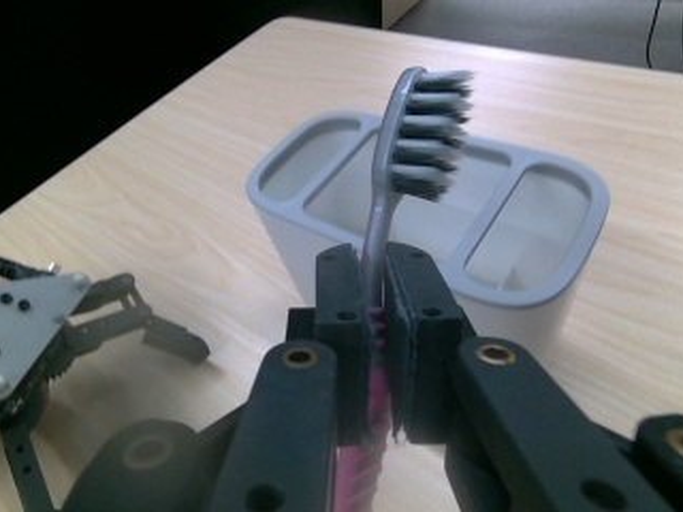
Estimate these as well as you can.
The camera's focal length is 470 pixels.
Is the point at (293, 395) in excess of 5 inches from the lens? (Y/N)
N.
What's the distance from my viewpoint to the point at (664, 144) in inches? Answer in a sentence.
Along the camera's viewing axis, the point at (664, 144) is 13.5 inches out.
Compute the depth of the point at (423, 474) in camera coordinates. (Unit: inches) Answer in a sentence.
Measured from the camera, the point at (423, 474) is 9.1 inches away.
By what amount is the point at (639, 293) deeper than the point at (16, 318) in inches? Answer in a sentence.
The point at (639, 293) is farther from the camera than the point at (16, 318) by 3.2 inches.
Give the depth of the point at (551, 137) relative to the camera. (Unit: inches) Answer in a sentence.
The camera is separated from the point at (551, 137) by 14.5 inches.
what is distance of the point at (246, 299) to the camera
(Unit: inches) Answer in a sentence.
The point at (246, 299) sits 12.8 inches from the camera.
